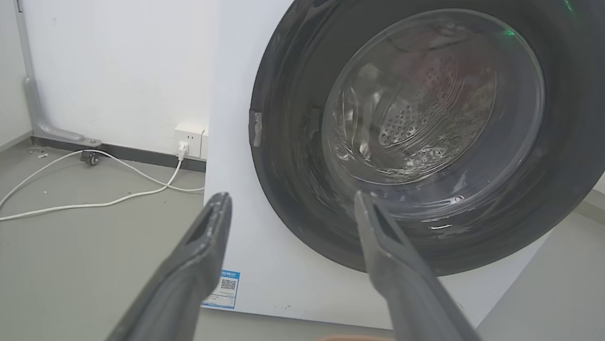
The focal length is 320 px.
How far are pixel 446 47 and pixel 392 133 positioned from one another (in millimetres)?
140

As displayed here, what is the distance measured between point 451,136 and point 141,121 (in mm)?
994

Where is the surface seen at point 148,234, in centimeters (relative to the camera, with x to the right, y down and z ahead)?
(-42.1, 17.5, 83.9)

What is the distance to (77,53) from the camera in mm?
970

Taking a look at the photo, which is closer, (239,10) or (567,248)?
(239,10)

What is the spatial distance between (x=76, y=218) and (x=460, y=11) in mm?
990

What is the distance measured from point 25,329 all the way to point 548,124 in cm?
94.2

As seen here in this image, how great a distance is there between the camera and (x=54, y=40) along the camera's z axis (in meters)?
0.952

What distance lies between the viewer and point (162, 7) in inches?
35.62

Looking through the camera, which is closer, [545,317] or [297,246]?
[297,246]

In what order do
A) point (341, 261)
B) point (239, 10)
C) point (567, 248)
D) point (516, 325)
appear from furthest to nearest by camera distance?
point (567, 248) > point (516, 325) > point (341, 261) > point (239, 10)

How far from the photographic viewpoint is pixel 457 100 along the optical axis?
0.465 m

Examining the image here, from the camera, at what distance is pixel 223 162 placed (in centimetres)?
47.4

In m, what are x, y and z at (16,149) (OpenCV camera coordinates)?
(-1.016, -0.074, 1.068)

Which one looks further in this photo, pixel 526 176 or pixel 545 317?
pixel 545 317

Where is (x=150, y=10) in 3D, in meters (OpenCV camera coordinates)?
(-0.443, -0.466, 0.911)

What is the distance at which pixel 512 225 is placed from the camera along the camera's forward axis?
480mm

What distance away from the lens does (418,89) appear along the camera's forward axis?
0.459 meters

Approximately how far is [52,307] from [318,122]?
65.1 centimetres

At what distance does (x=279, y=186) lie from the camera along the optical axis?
458 millimetres

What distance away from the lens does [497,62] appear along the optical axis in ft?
1.358

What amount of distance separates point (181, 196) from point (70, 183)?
34.6 cm

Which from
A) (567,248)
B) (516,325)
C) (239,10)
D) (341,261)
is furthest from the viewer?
(567,248)
